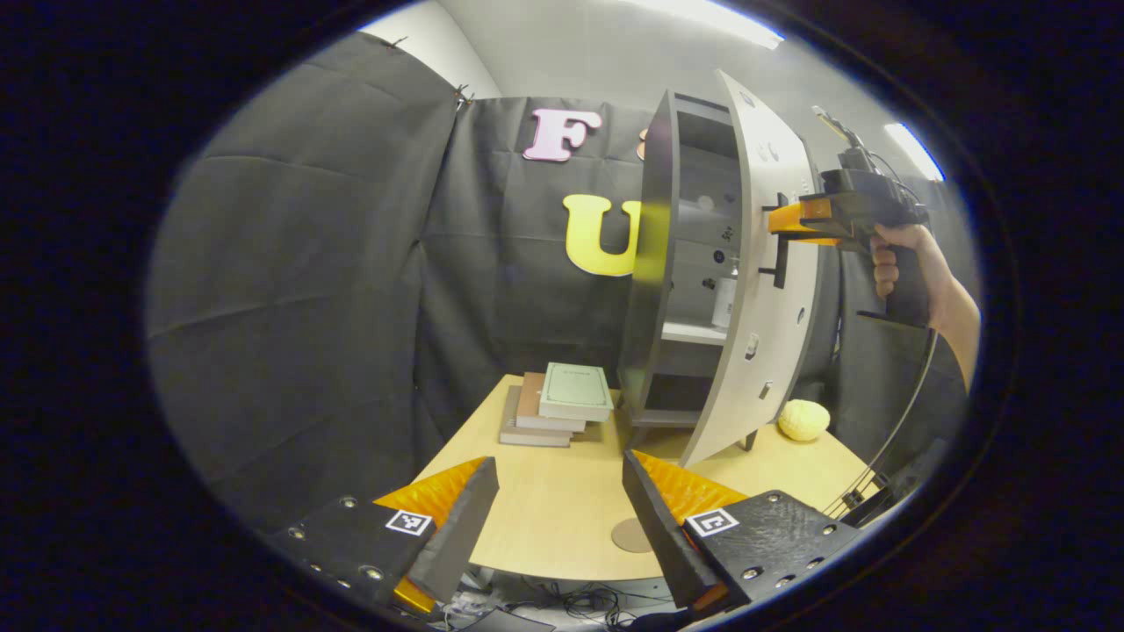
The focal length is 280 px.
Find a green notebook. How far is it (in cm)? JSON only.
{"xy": [575, 398], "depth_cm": 65.3}
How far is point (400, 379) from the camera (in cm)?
81.7
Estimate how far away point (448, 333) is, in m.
0.95
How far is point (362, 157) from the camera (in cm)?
48.9
